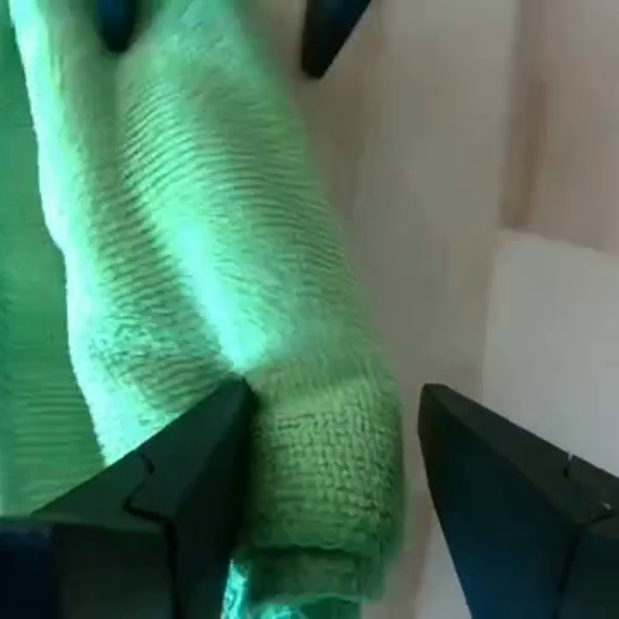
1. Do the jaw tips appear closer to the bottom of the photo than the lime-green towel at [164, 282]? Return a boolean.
True
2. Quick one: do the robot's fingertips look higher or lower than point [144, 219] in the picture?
Lower
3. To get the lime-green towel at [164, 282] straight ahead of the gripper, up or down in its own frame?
Up
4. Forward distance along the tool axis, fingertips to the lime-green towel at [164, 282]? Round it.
Roughly 1 cm
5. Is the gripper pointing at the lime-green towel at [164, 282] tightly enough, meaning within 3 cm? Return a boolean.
False
